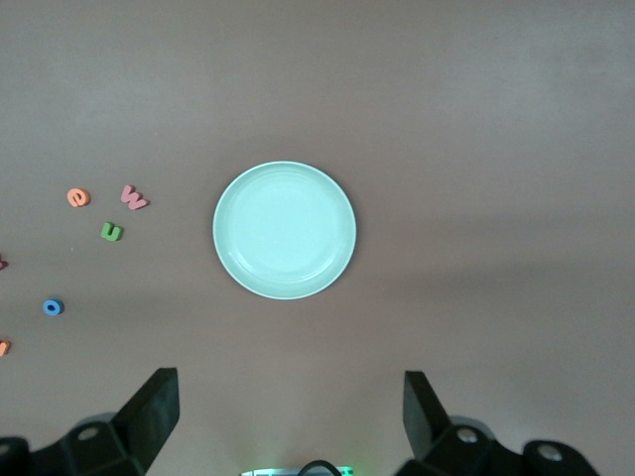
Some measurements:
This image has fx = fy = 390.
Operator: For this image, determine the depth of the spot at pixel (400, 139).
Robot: 530 mm
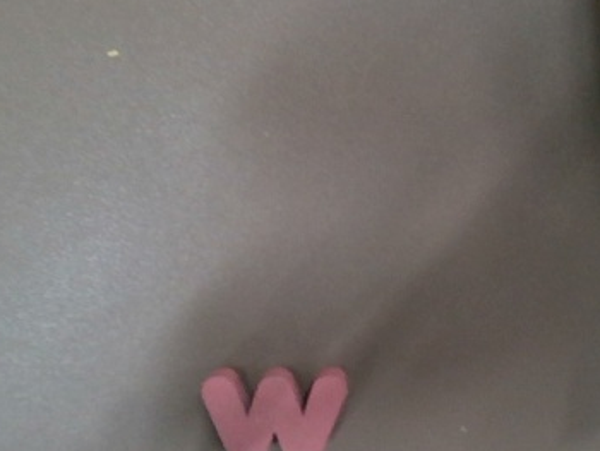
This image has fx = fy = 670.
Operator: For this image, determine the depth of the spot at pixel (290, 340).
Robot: 174 mm
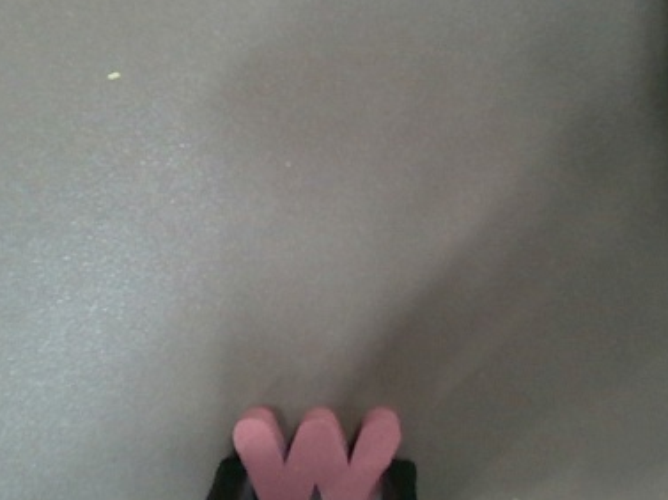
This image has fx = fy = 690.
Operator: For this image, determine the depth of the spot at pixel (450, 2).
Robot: 143 mm
